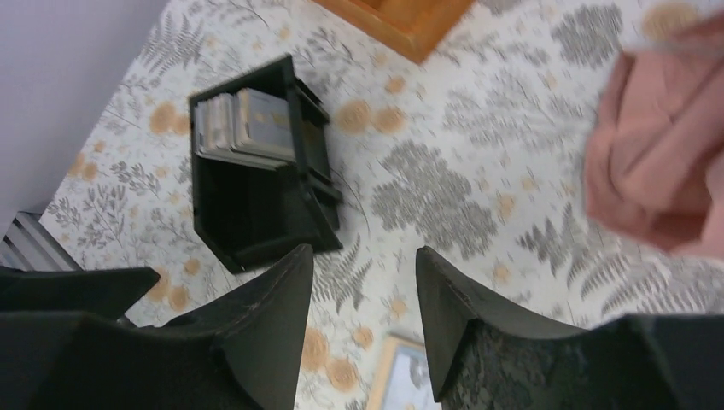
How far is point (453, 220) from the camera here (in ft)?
1.089

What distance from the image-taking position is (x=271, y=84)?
35.2cm

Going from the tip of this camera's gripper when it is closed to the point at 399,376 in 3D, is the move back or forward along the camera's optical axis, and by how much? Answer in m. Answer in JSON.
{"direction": "forward", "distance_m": 0.161}

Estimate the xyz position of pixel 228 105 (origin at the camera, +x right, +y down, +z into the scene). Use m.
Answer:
(-0.129, -0.097, 0.345)

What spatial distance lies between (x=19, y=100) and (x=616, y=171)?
27.65 inches

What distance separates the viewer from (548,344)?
42mm

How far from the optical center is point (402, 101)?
0.373 meters

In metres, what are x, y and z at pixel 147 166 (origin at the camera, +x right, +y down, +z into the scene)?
(-0.285, -0.055, 0.479)

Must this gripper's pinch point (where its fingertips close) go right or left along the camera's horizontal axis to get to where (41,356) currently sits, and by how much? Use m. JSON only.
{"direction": "left", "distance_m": 0.027}

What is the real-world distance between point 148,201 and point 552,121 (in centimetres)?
46.8

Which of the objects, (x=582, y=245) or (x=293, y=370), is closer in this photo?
(x=293, y=370)

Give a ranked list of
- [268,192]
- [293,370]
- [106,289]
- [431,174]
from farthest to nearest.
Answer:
[268,192] > [431,174] > [106,289] > [293,370]

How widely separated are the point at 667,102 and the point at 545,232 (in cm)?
12.7

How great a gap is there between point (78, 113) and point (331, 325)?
519mm

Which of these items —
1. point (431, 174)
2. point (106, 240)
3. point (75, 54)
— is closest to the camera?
point (431, 174)

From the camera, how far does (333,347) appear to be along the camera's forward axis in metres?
0.345

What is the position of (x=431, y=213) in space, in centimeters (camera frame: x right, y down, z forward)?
(6.1, 0.4, 34.0)

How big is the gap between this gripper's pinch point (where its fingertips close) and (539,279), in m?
0.210

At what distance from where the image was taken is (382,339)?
33.2 cm

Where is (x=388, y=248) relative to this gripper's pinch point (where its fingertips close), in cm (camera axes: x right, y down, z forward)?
(2.3, 1.8, 19.8)

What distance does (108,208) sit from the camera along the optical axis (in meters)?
0.489

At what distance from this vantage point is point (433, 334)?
111 mm

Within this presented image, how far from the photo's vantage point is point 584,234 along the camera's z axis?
294mm

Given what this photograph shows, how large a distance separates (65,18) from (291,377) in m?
0.616

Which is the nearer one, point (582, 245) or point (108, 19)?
point (582, 245)

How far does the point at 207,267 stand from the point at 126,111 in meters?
0.280

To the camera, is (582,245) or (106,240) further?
(106,240)
